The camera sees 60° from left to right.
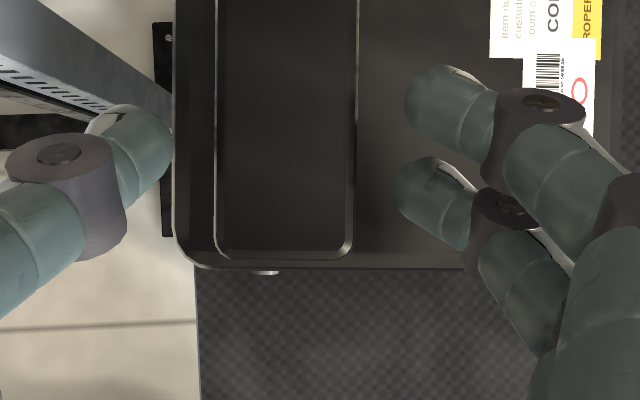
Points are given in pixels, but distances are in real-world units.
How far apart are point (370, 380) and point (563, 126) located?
20.5 cm

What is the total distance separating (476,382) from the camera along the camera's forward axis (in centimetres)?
27.5

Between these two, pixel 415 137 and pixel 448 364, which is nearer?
pixel 415 137

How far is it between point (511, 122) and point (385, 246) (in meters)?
0.102

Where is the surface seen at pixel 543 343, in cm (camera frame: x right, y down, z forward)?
(3.8, 2.5, 9.5)

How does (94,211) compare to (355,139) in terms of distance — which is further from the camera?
(355,139)

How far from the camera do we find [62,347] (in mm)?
1059

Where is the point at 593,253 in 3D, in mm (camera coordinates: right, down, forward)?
(36, 7, 72)

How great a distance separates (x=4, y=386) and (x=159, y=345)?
305 mm

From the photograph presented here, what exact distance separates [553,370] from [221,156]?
9.5 centimetres

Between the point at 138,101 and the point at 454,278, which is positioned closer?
the point at 454,278

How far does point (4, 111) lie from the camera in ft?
3.414

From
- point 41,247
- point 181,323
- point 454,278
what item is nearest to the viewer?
point 41,247

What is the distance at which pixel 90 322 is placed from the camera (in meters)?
1.060

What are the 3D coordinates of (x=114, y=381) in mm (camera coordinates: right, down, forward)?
(-397, 351, 1065)

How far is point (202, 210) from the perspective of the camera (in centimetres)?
19.2

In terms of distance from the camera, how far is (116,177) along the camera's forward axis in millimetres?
106

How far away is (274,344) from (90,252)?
0.178 metres

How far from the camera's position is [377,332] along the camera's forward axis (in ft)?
0.892

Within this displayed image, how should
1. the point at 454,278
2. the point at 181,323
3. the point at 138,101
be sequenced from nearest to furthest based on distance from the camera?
the point at 454,278 → the point at 138,101 → the point at 181,323

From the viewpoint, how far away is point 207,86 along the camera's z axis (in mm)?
191

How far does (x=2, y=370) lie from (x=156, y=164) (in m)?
1.150

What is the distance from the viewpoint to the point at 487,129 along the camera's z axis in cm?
10.4
